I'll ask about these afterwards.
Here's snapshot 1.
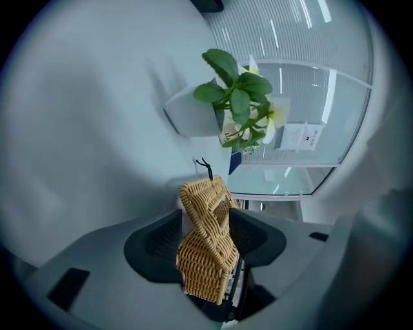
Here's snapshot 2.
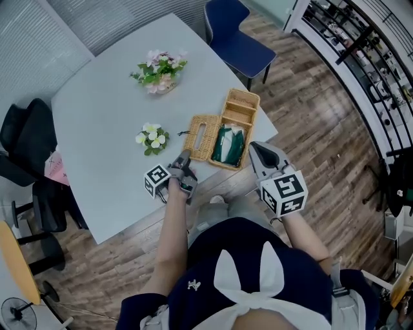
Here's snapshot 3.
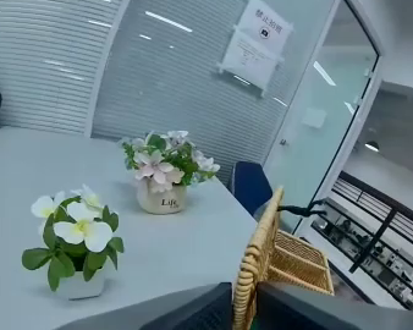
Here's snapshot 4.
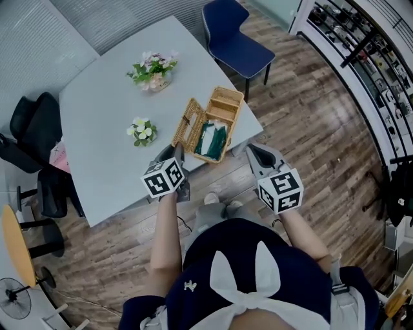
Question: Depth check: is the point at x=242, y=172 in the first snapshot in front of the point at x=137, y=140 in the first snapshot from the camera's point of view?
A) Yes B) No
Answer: B) No

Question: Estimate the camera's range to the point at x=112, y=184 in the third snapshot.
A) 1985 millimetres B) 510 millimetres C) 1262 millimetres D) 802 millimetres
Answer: B) 510 millimetres

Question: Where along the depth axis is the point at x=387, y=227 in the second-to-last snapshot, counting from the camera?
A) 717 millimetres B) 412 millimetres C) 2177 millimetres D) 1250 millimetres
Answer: D) 1250 millimetres

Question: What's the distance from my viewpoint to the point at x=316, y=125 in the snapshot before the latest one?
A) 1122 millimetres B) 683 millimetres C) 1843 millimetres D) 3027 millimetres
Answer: C) 1843 millimetres

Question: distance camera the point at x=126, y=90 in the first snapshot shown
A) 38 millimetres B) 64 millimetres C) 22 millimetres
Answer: B) 64 millimetres

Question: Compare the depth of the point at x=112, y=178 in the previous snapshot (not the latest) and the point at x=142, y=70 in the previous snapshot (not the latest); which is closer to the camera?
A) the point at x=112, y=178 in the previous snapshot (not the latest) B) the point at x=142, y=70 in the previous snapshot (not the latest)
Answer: A) the point at x=112, y=178 in the previous snapshot (not the latest)

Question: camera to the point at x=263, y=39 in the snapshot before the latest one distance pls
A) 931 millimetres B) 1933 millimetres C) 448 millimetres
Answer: A) 931 millimetres

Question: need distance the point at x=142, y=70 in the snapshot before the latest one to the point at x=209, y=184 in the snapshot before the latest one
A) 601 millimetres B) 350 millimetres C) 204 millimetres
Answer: A) 601 millimetres

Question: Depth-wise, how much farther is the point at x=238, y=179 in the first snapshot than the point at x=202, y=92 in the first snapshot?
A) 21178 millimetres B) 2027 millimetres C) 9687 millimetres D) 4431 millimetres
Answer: B) 2027 millimetres

